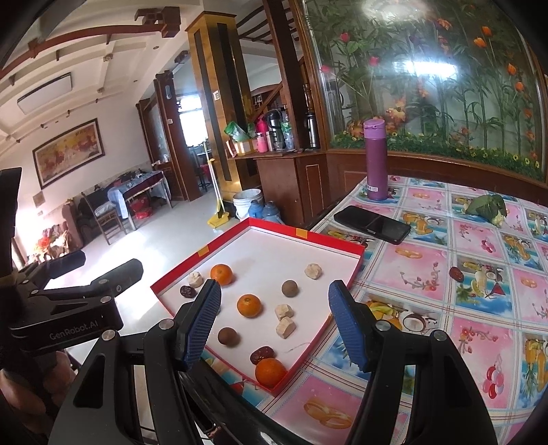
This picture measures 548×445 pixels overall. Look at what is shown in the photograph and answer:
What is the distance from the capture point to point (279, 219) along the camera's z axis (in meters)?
1.76

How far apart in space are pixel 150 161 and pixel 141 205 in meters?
1.51

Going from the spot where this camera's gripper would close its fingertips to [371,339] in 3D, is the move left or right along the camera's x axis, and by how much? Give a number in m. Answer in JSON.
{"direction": "right", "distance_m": 0.037}

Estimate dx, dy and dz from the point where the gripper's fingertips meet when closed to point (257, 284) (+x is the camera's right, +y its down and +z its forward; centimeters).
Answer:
(-2.4, 5.0, 19.0)

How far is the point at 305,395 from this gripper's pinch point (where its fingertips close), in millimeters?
145

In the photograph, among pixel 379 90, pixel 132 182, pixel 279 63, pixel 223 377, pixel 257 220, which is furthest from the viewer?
pixel 132 182

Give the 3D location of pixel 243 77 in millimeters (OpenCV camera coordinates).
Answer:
(-316, -1659, 1870)

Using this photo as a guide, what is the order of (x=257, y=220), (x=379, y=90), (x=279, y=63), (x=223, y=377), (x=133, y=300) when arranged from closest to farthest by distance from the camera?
(x=223, y=377) → (x=257, y=220) → (x=379, y=90) → (x=279, y=63) → (x=133, y=300)

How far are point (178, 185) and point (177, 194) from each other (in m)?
0.28

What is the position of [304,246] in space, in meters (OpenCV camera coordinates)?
(0.060, 0.033, 0.390)

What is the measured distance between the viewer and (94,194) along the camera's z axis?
3268 mm

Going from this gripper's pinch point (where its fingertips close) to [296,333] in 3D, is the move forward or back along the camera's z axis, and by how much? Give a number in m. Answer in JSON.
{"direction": "forward", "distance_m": 0.107}

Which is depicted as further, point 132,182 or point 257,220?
point 132,182

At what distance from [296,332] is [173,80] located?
4267 mm

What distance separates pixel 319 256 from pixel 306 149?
144.1 cm

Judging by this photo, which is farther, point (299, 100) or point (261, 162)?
point (261, 162)

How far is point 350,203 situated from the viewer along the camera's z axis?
1.745 feet

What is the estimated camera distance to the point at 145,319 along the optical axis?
4.127 feet

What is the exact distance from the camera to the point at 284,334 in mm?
228

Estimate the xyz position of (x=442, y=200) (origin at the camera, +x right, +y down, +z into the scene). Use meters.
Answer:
(0.485, -0.080, 0.452)

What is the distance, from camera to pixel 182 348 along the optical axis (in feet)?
0.21

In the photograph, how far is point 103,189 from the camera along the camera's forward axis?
3.43 m

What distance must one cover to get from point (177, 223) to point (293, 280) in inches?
111.50

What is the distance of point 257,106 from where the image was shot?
215.6cm

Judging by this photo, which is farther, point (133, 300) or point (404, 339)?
point (133, 300)

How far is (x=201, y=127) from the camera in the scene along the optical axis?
12.521 ft

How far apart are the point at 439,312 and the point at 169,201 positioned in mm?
3972
